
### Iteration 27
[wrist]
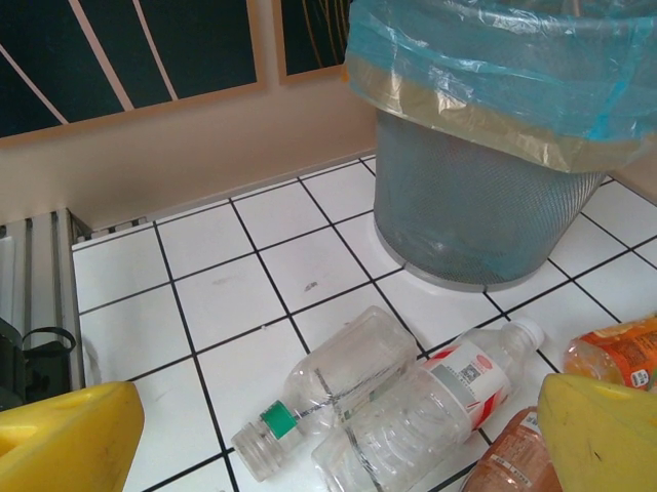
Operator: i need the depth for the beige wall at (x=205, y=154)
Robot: 57.2 cm.
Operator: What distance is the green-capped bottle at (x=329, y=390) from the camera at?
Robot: Estimated at 31.9 cm.

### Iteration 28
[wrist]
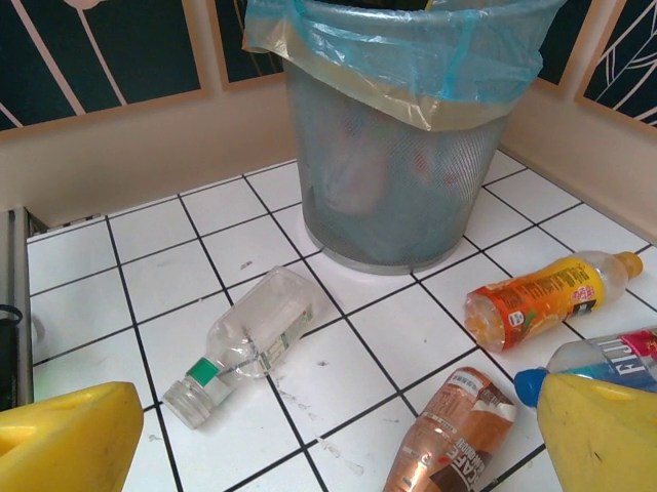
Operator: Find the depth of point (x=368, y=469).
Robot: That's 32.8 cm.
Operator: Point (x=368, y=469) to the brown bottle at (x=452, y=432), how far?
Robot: roughly 8.2 cm
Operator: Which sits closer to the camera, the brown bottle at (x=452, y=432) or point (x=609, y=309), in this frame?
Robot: The brown bottle at (x=452, y=432) sits closer.
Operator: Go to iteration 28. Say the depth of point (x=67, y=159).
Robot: Looks like 56.0 cm.
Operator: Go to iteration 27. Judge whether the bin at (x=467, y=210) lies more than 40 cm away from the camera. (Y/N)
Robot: N
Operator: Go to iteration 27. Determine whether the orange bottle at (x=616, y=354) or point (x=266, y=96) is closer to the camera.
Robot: The orange bottle at (x=616, y=354) is in front.
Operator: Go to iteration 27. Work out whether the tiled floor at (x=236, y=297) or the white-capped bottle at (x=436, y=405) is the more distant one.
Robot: It's the tiled floor.
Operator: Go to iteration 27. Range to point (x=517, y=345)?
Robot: 34.1 cm, roughly.
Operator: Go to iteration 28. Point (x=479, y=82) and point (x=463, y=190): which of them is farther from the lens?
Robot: I'd go with point (x=463, y=190).
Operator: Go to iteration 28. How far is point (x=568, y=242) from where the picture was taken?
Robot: I'd estimate 51.7 cm.
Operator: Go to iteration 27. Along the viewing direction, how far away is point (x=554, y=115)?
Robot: Point (x=554, y=115) sits about 25.8 cm away.
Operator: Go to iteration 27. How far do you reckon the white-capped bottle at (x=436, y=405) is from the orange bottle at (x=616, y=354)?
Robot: Around 15.5 cm.
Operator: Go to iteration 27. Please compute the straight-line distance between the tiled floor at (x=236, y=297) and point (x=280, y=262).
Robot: About 6.6 cm apart.
